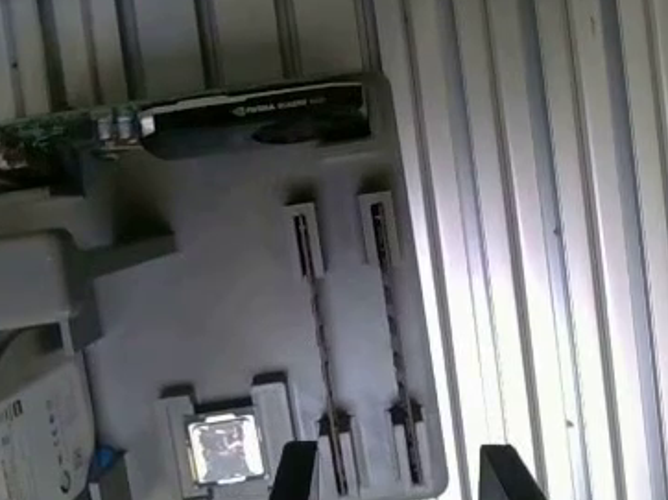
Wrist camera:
> What depth does the camera see the point at (524,89) at, in metres?
0.354 m
> What is the distance between the camera and the graphics card near (174,119), in metres?
0.283 m
> Say the depth of the square processor near (222,445). Use metres.
0.358 m
> What's the z-distance of the point at (406,242) from the camera, in metres?
0.360 m
> how far between the square processor near (222,445) and the point at (524,89)
Use metres.
0.228 m
> Report the depth value at the point at (635,82). Use metres.
0.353 m
> depth from camera for the point at (301,30)
Use metres.
0.355 m
